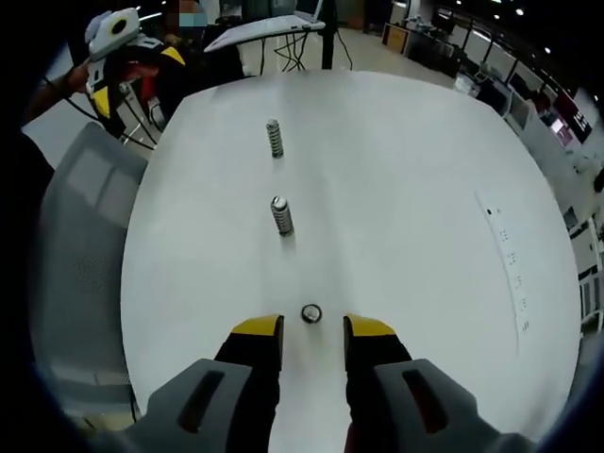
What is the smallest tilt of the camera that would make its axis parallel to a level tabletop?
64°
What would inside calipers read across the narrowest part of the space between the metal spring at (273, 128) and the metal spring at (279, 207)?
10.7 centimetres
